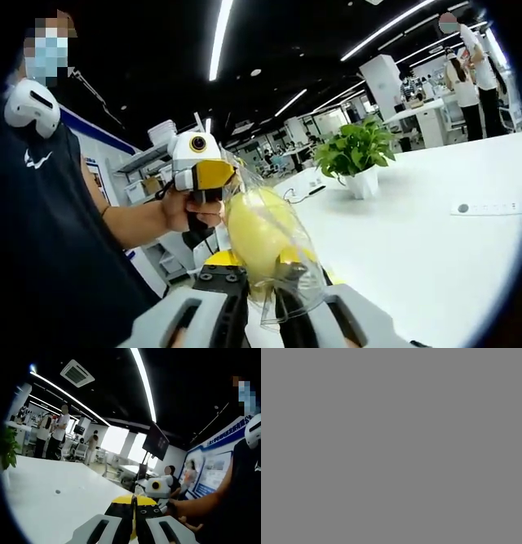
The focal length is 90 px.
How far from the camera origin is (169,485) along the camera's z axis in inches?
9.48

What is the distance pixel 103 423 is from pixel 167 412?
14.575 feet

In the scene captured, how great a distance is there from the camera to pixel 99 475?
3.379 feet

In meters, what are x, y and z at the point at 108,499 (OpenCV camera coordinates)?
(-0.216, 0.357, 0.611)

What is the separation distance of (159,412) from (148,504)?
3.035 metres

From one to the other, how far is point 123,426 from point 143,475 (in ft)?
14.624

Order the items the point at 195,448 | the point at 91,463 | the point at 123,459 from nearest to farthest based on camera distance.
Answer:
the point at 195,448, the point at 91,463, the point at 123,459

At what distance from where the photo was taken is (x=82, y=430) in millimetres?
3114

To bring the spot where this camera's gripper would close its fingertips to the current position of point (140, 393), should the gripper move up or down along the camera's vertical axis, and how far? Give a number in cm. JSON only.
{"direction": "up", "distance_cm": 178.5}

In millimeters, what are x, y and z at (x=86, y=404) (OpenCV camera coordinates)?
(-2333, -2432, 3122)

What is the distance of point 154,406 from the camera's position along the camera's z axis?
6.474 ft

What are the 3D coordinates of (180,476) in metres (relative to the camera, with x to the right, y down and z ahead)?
(2.321, 1.093, 3.890)

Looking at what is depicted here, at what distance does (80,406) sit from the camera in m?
3.641

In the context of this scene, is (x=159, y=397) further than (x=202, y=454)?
No

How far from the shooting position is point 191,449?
3801 mm

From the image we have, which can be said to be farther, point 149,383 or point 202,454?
point 202,454

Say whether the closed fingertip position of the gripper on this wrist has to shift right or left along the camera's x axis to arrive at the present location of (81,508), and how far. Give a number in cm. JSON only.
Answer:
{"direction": "left", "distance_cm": 30.9}

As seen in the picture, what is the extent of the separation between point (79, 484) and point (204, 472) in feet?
8.574

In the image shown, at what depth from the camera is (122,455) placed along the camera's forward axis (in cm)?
495.7

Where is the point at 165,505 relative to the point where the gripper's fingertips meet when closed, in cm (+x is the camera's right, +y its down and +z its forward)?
(9.5, 10.3, 9.4)

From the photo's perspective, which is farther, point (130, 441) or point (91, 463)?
point (130, 441)

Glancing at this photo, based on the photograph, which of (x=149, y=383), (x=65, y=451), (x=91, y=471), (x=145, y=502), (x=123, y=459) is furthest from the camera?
(x=123, y=459)

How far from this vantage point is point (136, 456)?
15.850ft

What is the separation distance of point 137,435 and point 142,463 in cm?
406.4

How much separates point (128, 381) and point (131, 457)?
384.4cm

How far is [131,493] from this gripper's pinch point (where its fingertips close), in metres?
0.875

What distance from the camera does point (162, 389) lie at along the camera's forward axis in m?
1.527
